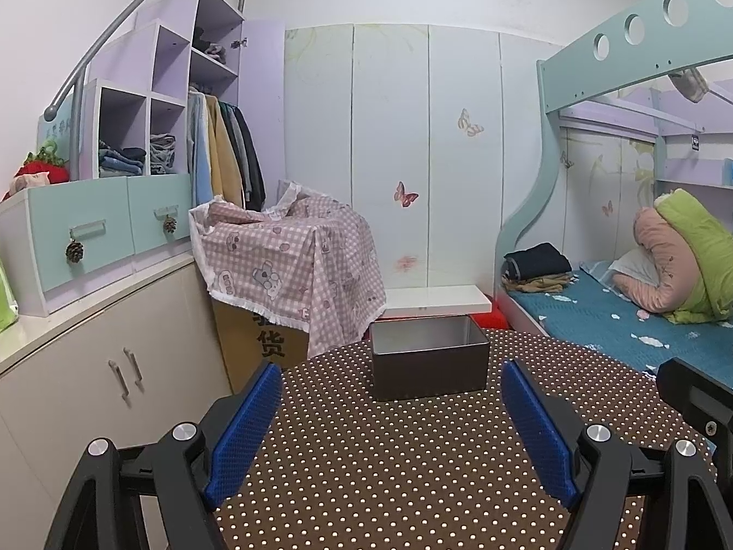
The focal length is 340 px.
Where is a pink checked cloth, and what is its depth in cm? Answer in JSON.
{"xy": [300, 263], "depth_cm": 99.9}
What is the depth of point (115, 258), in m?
0.71
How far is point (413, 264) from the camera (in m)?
1.84
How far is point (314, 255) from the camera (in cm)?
100.5
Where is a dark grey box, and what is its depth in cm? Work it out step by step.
Position in the image: (426, 357)
Edge pixels: (371, 361), (488, 354)
Apparent size = √((488 - 371)² + (361 - 354)²) = 117 px
True size ≈ 14.2 cm
Distance = focal length × true size / apparent size = 340 × 14.2 / 117 = 41.3 cm
